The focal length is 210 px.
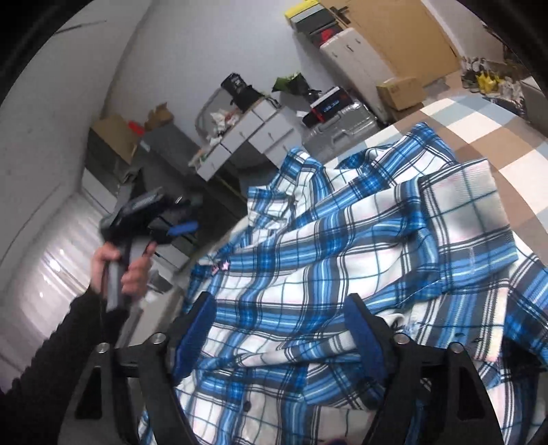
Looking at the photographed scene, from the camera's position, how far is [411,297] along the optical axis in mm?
111

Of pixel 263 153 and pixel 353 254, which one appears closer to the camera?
pixel 353 254

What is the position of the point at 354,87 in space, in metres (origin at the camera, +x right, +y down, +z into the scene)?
(0.461, -0.939, 1.033)

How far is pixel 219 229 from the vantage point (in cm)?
213.3

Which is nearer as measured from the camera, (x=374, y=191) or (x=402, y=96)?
(x=374, y=191)

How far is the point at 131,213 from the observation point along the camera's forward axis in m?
0.225

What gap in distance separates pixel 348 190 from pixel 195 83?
1.994 metres

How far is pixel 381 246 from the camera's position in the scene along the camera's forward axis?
0.512 feet

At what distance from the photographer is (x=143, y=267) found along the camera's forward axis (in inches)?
9.85

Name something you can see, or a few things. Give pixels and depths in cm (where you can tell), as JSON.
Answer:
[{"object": "plaid shirt", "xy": [343, 260], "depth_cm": 17.5}, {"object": "checked bedspread", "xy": [486, 137]}]

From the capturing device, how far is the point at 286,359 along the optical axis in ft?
0.448

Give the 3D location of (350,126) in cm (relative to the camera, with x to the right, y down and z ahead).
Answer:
(38.8, -61.7, 103.0)

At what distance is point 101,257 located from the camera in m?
0.215

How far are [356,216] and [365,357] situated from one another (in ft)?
0.427

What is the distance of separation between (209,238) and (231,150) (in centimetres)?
111.7

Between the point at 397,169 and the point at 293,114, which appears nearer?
the point at 397,169

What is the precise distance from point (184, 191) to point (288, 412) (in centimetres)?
200.4

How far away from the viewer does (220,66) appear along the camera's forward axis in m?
1.318
